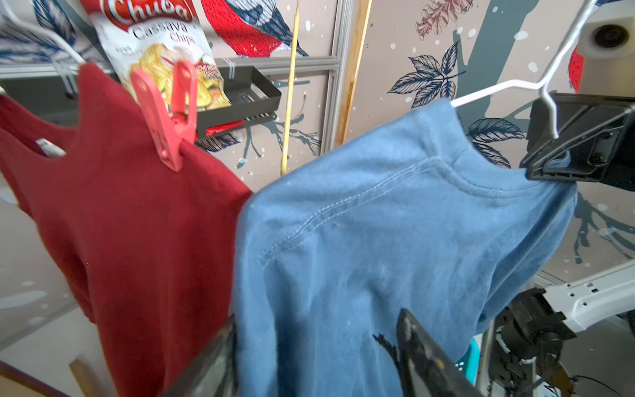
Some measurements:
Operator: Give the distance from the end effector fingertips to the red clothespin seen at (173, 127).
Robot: 10.9 cm.
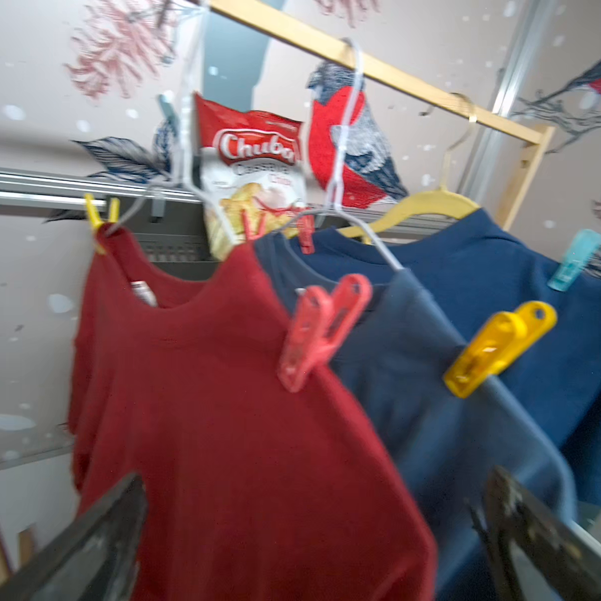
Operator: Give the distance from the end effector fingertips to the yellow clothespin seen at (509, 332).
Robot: 9.7 cm.
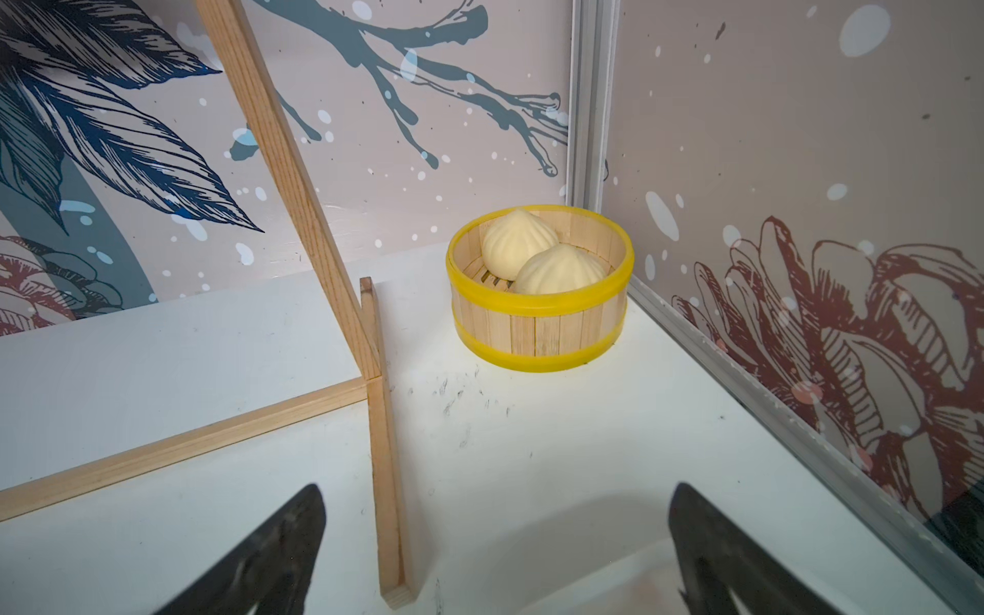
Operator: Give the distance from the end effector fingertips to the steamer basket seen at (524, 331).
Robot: 16.7 cm.
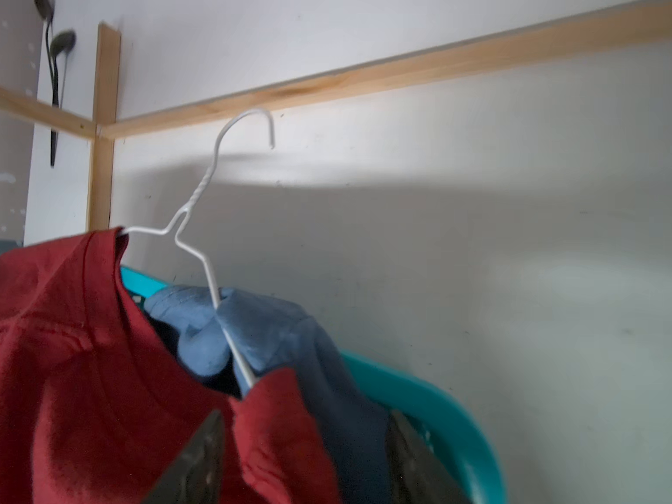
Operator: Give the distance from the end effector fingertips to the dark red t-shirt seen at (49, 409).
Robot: 15.0 cm.
